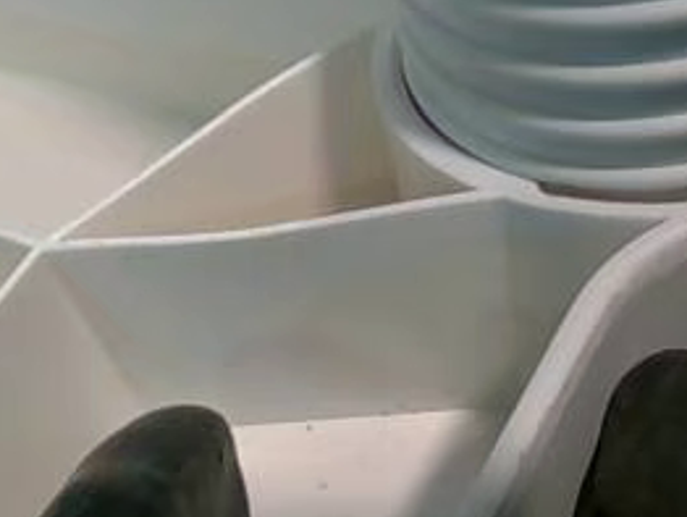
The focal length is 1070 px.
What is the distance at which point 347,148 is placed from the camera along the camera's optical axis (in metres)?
0.150

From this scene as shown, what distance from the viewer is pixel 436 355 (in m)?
0.126

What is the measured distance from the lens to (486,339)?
120 mm

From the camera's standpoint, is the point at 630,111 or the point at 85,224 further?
the point at 85,224

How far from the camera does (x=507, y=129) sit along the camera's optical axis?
10.7 centimetres

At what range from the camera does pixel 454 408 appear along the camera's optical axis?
13.5 cm

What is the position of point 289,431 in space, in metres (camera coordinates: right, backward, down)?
(-0.007, -0.143, 0.023)

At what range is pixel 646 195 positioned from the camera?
0.102 m

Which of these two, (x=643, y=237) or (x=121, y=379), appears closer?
(x=643, y=237)

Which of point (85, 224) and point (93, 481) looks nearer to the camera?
point (93, 481)

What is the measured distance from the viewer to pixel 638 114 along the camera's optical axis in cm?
9.7

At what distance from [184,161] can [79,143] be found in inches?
2.21

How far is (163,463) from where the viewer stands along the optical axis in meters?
0.083

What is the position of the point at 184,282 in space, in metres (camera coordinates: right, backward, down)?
(-0.020, -0.131, 0.003)

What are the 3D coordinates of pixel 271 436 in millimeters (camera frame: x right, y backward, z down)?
(-10, -143, 24)

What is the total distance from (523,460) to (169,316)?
0.206 ft

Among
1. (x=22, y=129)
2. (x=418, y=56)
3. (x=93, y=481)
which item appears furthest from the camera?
(x=22, y=129)

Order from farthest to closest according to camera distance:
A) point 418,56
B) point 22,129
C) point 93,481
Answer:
point 22,129 > point 418,56 > point 93,481

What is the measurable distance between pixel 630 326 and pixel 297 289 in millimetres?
42

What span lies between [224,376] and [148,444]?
5.3cm

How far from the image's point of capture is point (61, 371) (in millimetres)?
136
